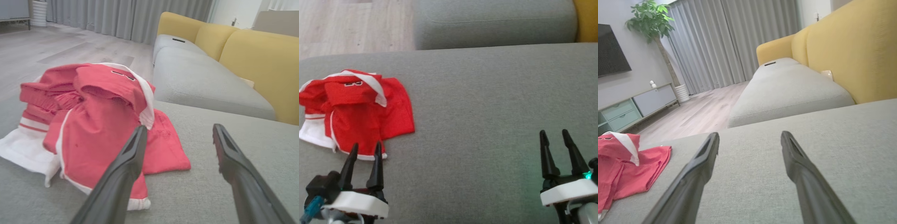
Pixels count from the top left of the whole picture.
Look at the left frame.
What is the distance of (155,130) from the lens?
322 millimetres

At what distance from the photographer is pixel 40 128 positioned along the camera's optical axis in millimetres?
290

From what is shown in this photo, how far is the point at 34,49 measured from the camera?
187.6 centimetres

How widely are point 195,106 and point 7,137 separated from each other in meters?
0.569

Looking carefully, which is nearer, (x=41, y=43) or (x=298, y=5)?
(x=298, y=5)

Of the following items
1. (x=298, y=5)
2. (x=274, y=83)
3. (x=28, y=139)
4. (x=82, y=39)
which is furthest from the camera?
(x=82, y=39)

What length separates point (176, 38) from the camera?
206.7 centimetres

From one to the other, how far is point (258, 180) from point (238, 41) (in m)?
1.547

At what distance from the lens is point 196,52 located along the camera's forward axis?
59.31 inches

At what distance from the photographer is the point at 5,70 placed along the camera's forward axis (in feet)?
4.414

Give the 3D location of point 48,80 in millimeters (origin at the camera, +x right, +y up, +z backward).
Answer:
(-142, 44, -267)

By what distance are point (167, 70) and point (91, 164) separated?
788 mm

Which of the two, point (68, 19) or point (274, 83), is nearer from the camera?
point (274, 83)

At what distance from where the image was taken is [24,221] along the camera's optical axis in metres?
0.184

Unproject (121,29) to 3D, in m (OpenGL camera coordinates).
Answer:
(-0.538, 1.654, -3.544)

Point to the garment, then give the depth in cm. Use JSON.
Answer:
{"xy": [95, 128], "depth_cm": 19.1}

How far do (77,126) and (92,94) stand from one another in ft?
0.135

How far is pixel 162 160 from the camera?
256 mm
